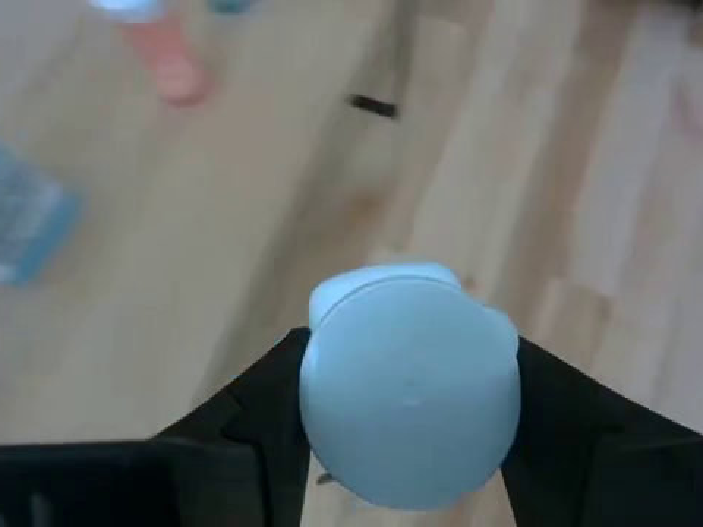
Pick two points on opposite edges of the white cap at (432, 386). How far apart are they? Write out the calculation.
Real span ≈ 3.8 cm
Edge pixels: (300, 386), (519, 386)
Apparent span = 519 − 300 = 219 px
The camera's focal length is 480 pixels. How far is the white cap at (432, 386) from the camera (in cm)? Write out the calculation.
Distance from the camera = focal length × real span / apparent span = 480 × 3.8 / 219 = 8.3 cm
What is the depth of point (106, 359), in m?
0.19
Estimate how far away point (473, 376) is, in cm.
8.1
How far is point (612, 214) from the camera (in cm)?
35.9
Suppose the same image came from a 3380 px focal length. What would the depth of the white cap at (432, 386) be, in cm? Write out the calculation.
Distance from the camera = focal length × real span / apparent span = 3380 × 3.8 / 219 = 58.6 cm
